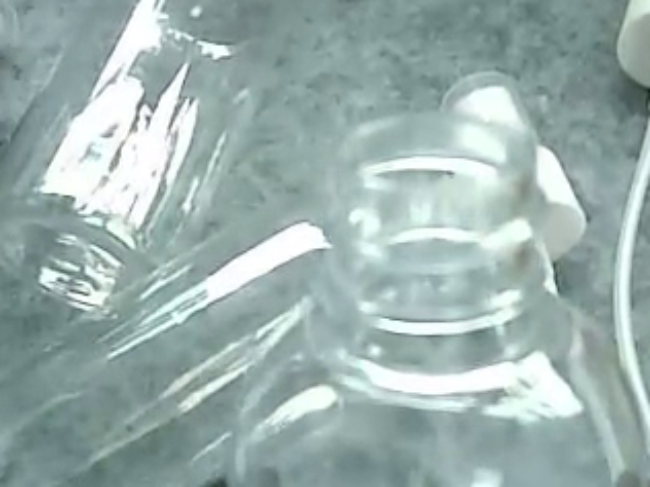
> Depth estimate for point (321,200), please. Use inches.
8.4 inches
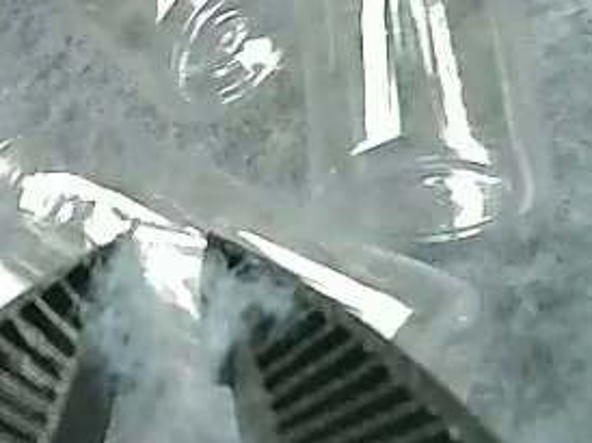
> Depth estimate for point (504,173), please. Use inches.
7.7 inches
